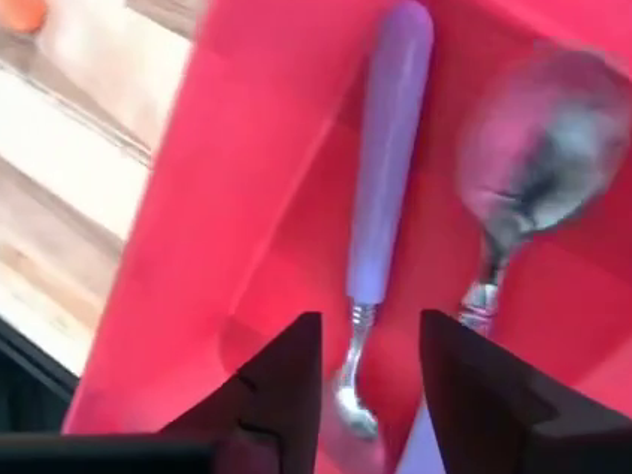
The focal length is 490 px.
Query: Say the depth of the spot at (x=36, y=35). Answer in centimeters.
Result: 19.5 cm
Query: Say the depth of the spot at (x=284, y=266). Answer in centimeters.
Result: 17.9 cm
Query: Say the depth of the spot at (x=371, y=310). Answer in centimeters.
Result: 16.4 cm
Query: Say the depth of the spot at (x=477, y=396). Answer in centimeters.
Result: 7.2 cm
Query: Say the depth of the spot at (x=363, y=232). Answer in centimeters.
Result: 15.1 cm
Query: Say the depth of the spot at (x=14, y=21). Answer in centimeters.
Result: 19.1 cm
